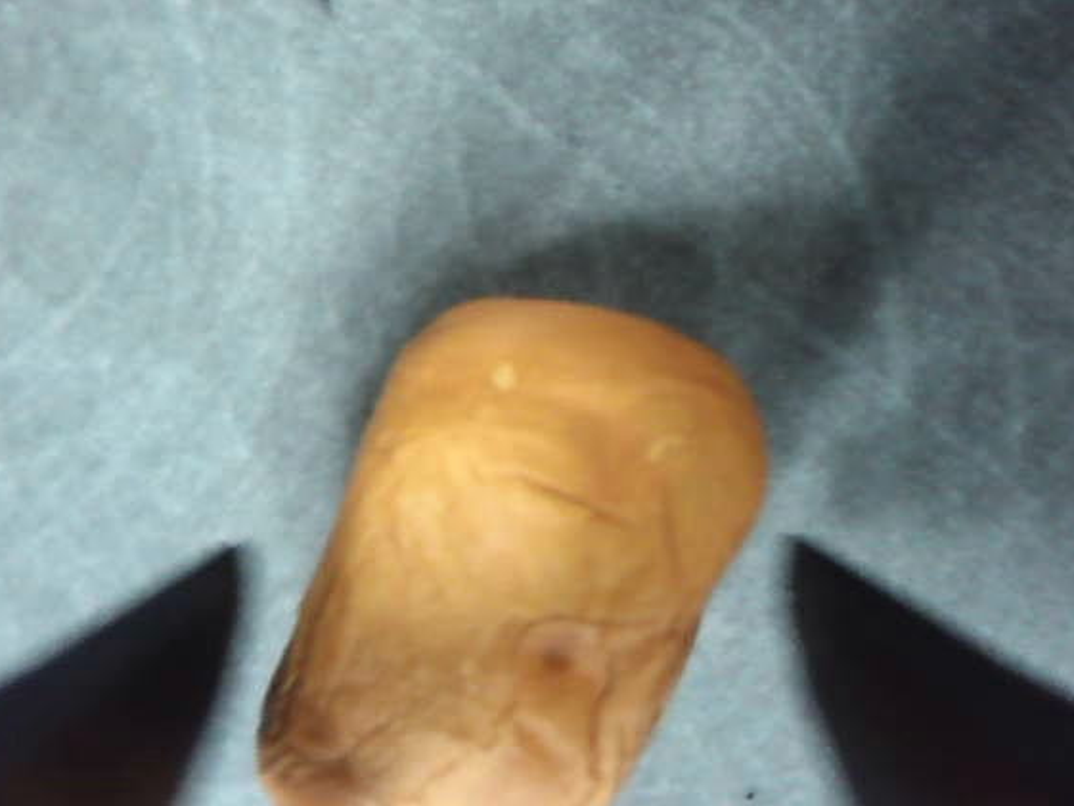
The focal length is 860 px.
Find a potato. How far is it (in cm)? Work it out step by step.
Position in the image: (559, 483)
Opposite edges: (337, 522), (685, 652)
Size in pixels = sqrt((685 - 337)**2 + (652 - 522)**2) = 371 px
True size ~ 4.1 cm
Distance from the camera = focal length * true size / size in pixels = 860 * 4.1 / 371 = 9.5 cm
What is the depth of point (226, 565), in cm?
11.3
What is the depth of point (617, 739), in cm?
9.2
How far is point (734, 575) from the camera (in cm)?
13.9
